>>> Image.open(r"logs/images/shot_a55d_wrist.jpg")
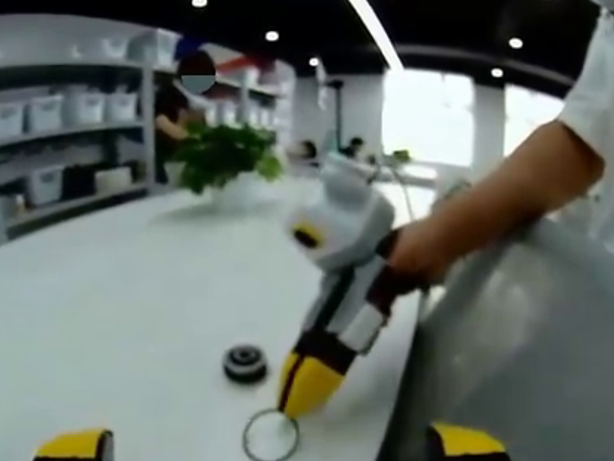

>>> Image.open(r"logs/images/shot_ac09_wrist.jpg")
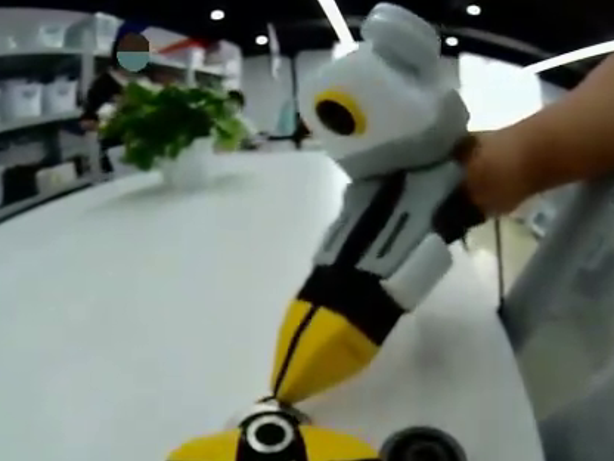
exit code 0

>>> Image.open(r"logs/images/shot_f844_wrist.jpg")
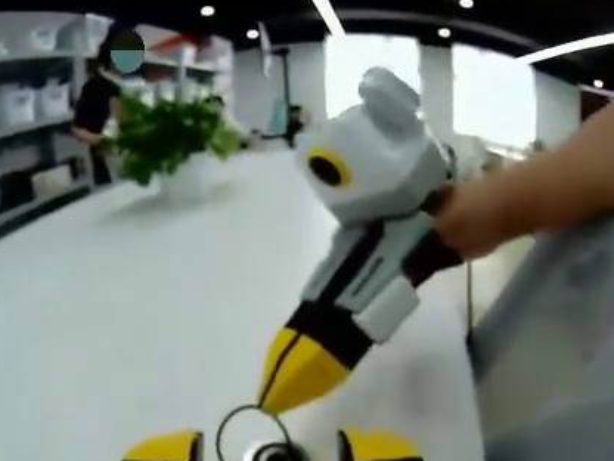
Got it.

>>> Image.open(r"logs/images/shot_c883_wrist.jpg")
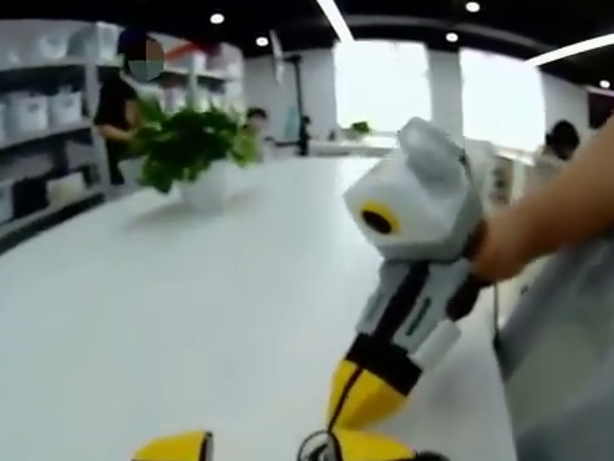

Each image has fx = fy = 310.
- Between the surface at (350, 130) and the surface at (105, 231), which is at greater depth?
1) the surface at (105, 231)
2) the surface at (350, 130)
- 2
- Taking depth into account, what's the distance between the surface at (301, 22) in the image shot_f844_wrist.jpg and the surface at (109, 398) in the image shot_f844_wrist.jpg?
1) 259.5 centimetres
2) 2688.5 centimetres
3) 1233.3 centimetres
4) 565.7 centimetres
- 4
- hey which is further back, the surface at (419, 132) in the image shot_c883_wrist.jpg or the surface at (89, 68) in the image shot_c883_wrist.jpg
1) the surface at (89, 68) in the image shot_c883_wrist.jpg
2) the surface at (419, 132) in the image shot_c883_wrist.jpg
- 1
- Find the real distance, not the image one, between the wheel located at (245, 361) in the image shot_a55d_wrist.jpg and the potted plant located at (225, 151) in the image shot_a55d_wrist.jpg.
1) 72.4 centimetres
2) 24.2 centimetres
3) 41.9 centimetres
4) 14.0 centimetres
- 1
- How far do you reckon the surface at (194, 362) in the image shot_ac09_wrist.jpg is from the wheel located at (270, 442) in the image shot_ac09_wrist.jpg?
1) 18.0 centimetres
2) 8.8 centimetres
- 2
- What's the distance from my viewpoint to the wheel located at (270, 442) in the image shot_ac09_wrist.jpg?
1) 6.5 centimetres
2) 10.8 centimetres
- 2
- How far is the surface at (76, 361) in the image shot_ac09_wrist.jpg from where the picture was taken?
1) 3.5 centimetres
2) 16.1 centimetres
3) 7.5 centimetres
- 2
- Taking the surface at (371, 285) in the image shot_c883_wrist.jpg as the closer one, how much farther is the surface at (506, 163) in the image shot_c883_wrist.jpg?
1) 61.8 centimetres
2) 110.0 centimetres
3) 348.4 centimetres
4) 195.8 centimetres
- 3
